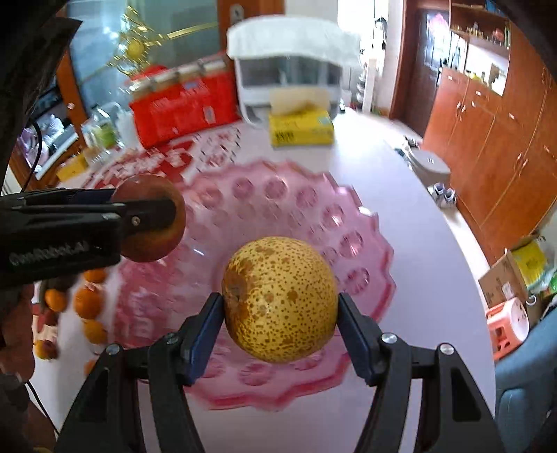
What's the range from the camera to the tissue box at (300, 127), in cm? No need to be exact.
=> 39 centimeters
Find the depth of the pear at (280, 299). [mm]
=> 91 millimeters
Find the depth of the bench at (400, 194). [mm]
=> 331 millimeters
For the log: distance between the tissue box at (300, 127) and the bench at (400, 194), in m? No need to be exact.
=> 0.23 meters
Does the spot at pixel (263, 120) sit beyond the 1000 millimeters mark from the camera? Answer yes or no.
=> no
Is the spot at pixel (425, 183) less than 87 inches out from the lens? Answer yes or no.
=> yes
